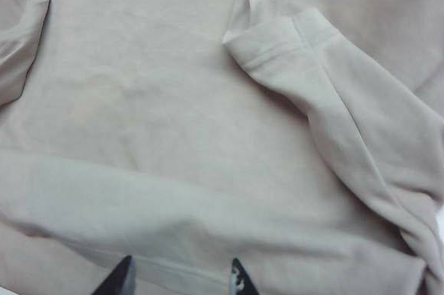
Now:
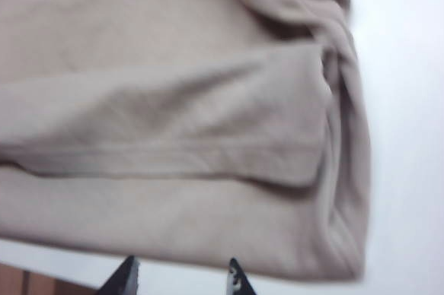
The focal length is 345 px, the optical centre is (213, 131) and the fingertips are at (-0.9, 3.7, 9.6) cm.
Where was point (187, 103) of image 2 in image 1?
[255, 254]
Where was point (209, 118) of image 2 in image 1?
[277, 282]
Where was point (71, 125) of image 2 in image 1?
[131, 238]
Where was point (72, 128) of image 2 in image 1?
[132, 240]
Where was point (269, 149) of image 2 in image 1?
out of view
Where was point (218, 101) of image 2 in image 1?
[290, 271]
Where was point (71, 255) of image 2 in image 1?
out of view
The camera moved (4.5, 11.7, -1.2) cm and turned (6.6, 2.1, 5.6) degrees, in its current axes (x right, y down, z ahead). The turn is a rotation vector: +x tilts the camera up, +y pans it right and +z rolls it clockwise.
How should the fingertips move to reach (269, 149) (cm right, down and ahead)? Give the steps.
Match in image 1: out of view, so can't triangulate
Estimated depth ≈ 20.1 cm
Right of the camera = (x − centre x) × depth / focal length = (269 − 213) × 20.1 / 345 = 3.3 cm
Down from the camera = (y − centre y) × depth / focal length = (149 − 131) × 20.1 / 345 = 1.0 cm
Offset = (right, down, depth) − fingertips = (3.3, 1.0, 20.1) − (-0.9, 3.7, 9.6) = (4.2, -2.7, 10.5) cm
Would the fingertips close on that exact spot? no
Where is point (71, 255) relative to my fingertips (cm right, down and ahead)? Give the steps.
Match in image 1: out of view, so can't triangulate
Estimated depth ≈ 27.8 cm
Right of the camera ≈ -11.3 cm
Down from the camera ≈ 9.9 cm
Offset = (right, down, depth) − fingertips = (-11.3, 9.9, 27.8) − (-0.9, 3.7, 9.6) = (-10.4, 6.2, 18.2) cm
Would the fingertips close on that exact spot? no
